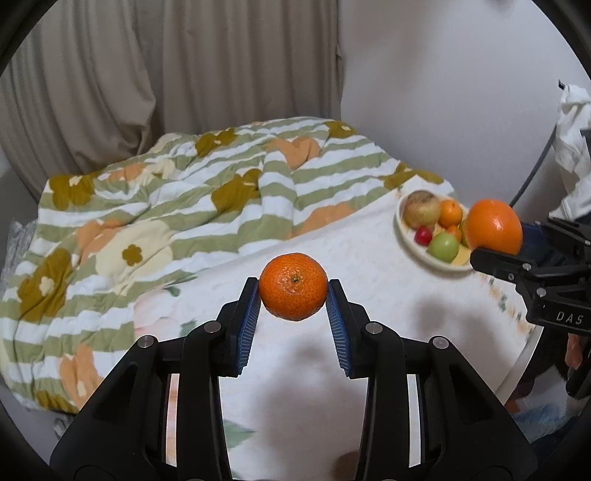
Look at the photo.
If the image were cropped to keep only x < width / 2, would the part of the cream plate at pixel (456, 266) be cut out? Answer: yes
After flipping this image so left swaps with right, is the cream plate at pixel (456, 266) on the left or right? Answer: left
